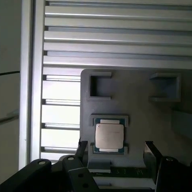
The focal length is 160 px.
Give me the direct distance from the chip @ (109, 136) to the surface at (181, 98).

12.8 cm

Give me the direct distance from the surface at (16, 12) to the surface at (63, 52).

112.0 cm

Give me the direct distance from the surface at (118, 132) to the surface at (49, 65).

15.3 cm

